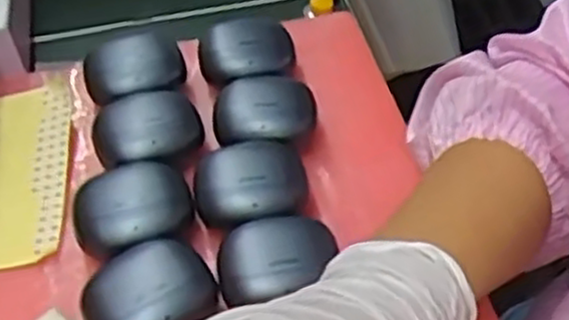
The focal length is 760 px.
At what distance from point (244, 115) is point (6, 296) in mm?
148

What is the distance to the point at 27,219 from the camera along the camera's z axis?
40.9cm

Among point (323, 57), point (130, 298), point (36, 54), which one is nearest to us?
point (130, 298)

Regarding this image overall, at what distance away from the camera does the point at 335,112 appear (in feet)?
1.505

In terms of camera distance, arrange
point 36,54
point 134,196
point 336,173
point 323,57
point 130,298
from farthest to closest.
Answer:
1. point 36,54
2. point 323,57
3. point 336,173
4. point 134,196
5. point 130,298

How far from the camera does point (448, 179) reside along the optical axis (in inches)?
13.54

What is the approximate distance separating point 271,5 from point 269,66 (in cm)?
10.8

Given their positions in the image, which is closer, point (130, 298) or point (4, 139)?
point (130, 298)

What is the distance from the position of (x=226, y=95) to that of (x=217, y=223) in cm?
8.4

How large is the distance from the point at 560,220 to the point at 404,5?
51.96 inches

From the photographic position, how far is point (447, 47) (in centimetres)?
169.6

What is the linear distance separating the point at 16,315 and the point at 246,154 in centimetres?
13.3

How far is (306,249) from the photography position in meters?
0.354

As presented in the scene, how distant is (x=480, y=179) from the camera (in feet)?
1.104

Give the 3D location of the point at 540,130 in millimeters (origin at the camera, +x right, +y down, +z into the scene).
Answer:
(119, -14, 341)

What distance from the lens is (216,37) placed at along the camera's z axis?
45.9cm

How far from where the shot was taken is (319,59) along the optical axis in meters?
0.489

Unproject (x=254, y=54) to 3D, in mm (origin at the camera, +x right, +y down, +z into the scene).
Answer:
(-17, -62, 452)

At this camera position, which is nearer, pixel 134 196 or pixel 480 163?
pixel 480 163

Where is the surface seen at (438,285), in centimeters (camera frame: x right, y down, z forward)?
(5.8, 4.7, 28.0)

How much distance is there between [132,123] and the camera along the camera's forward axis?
1.359 feet

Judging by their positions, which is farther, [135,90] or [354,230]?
[135,90]

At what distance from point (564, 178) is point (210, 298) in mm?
171
